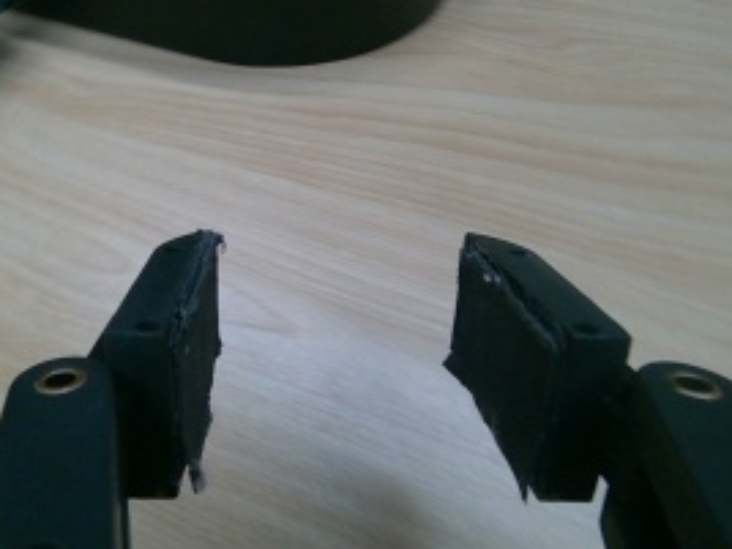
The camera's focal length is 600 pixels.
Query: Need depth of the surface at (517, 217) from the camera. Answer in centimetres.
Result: 18.0cm
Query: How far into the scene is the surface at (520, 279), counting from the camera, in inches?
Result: 3.4in
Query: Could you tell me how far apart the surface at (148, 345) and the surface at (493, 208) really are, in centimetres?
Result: 13.2cm
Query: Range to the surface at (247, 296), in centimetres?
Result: 15.6cm
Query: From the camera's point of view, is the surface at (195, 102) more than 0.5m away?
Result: no
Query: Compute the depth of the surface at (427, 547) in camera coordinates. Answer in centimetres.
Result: 12.4cm
